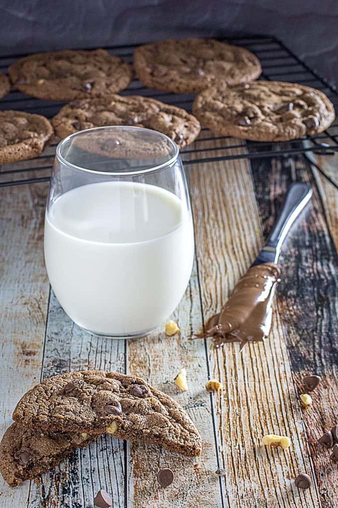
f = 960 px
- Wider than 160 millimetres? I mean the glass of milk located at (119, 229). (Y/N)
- N.
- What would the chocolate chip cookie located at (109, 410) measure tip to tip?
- Around 90 millimetres.
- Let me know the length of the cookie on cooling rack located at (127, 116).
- Around 94 millimetres.
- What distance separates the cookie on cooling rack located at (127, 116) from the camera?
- Around 641 millimetres.
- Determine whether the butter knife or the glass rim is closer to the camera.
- The glass rim.
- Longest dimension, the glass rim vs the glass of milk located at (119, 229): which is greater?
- The glass of milk.
